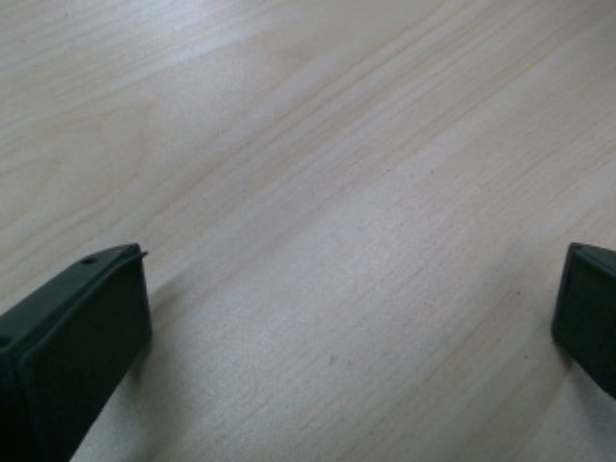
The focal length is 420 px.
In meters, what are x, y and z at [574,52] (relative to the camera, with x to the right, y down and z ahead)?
(0.089, -0.059, 0.138)

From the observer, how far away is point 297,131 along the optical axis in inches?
4.90

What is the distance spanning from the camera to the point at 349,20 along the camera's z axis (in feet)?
0.478

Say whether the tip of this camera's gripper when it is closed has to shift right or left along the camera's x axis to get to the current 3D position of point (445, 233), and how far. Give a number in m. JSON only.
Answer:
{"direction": "right", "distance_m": 0.026}

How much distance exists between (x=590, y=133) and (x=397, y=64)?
6.2cm

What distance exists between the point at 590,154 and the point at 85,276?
133 mm

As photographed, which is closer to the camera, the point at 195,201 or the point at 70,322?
the point at 70,322

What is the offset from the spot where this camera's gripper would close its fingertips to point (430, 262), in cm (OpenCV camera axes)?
(2.1, 0.1, -0.7)

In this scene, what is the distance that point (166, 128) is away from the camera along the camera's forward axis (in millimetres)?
125

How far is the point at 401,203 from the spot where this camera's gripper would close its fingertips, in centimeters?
2.2

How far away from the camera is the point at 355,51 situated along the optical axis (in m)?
0.139

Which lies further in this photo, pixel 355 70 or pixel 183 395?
pixel 355 70

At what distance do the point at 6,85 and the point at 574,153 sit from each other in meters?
0.176

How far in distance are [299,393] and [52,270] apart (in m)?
0.070

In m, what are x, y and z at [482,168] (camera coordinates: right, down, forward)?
(0.049, -0.018, 0.118)

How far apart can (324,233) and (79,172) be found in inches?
2.84

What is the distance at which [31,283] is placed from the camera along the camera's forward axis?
104mm

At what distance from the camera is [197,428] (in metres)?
0.090

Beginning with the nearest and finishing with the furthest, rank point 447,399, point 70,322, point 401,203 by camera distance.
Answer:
point 70,322, point 447,399, point 401,203

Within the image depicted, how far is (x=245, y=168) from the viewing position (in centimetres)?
11.9

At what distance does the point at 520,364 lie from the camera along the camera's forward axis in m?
0.095

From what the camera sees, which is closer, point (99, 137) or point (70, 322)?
point (70, 322)

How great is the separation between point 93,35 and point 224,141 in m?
0.067

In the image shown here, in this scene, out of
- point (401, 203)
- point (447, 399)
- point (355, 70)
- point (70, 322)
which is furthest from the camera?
point (355, 70)

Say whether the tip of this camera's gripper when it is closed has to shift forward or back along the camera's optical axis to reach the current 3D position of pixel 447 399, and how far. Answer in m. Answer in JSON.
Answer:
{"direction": "back", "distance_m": 0.022}

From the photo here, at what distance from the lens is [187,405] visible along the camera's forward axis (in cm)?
9.2

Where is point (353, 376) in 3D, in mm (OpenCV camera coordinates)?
(10, 33, 94)
